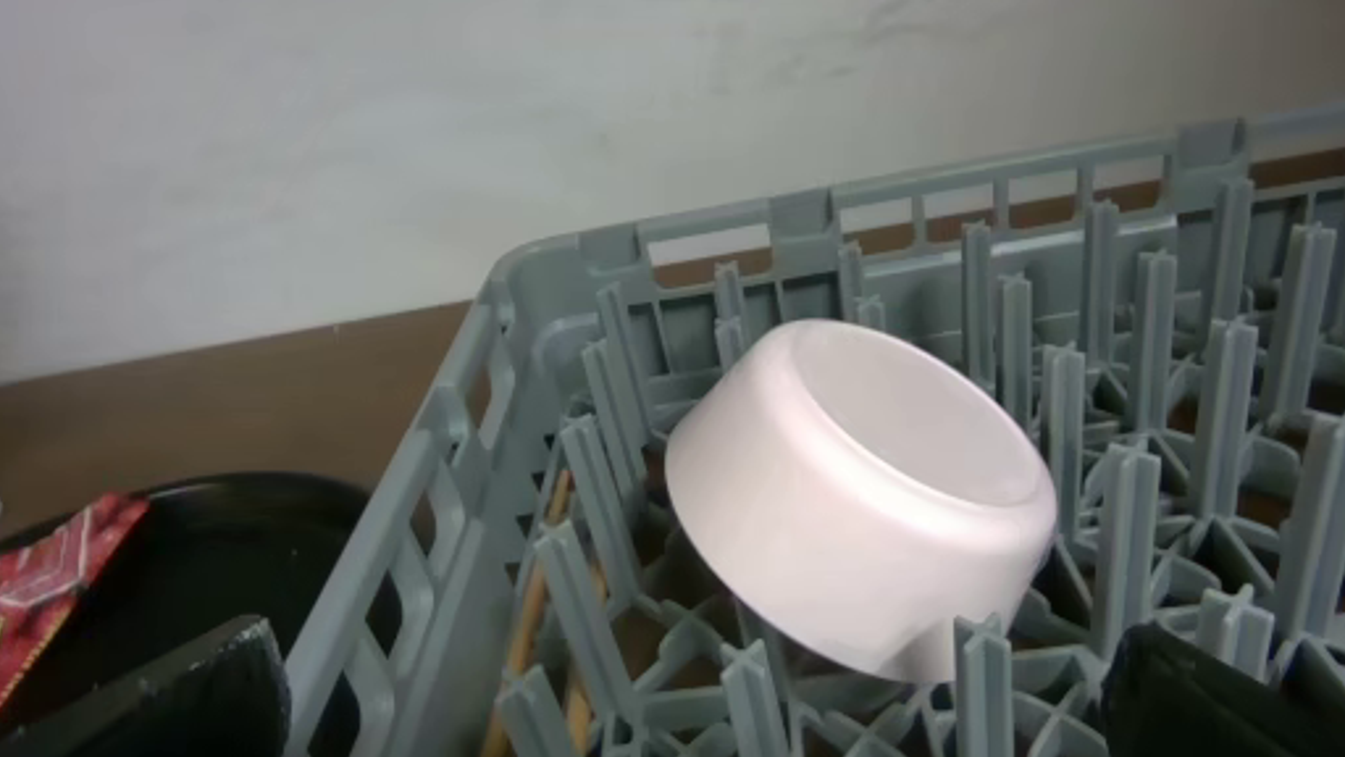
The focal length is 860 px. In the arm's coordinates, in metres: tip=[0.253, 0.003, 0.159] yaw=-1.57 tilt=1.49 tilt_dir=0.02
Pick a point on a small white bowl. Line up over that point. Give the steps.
Small white bowl: pixel (862, 492)
Spot straight below the gripper: below the picture
Gap right in the picture ≈ 0.032 m
Gap up in the picture ≈ 0.104 m
Picture right, in the arm's axes = (cos(yaw), sin(yaw)) = (cos(-1.57), sin(-1.57)) = (0.001, -1.000)
Picture up, in the arm's axes = (-sin(yaw), cos(yaw)) = (1.000, 0.001)
Move = gap right × picture right + gap up × picture up = 0.032 × (0.001, -1.000) + 0.104 × (1.000, 0.001) = (0.104, -0.032) m
New position = tip + move = (0.253, 0.003) + (0.104, -0.032) = (0.357, -0.029) m
Distance to move = √(0.104² + (-0.032)²) = 0.109 m
Lined up to begin with (within 0.02 m)? 0.109 ≥ 0.02, so no
